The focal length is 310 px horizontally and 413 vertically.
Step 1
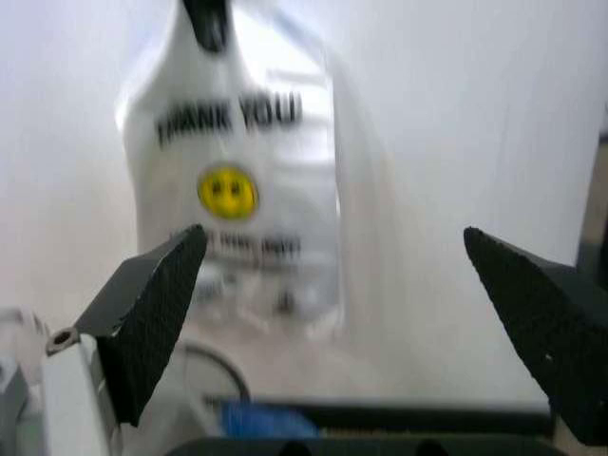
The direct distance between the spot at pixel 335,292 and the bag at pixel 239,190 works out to 175 mm.
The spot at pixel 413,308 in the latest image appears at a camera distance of 494 mm.
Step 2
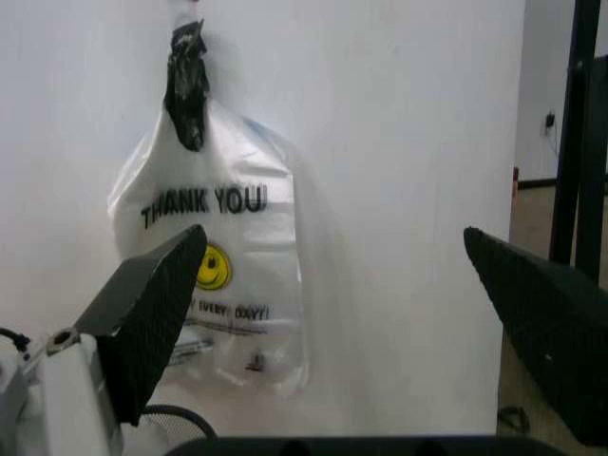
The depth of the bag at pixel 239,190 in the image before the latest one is 444 mm.
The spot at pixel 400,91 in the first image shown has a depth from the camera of 418 mm.
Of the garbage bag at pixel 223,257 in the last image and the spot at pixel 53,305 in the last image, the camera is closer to the garbage bag at pixel 223,257 in the last image.
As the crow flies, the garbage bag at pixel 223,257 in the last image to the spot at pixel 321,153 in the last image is 202 mm.
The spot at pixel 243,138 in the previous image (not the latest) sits 422 mm from the camera.
